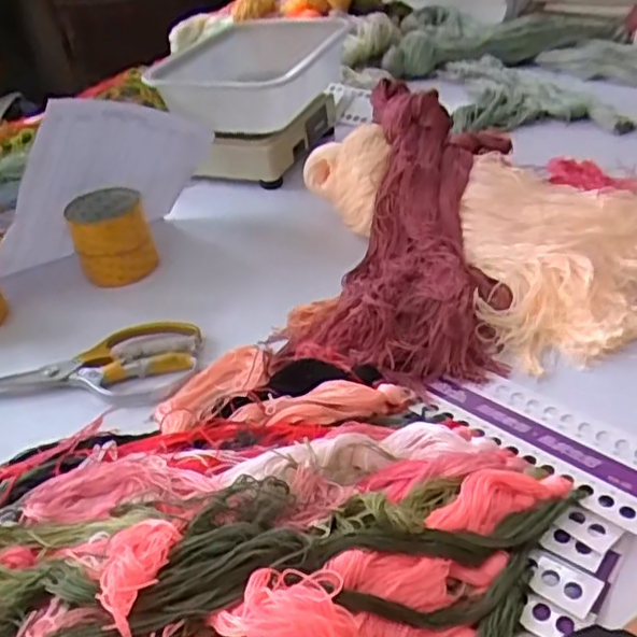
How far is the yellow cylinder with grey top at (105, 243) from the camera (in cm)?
72.8
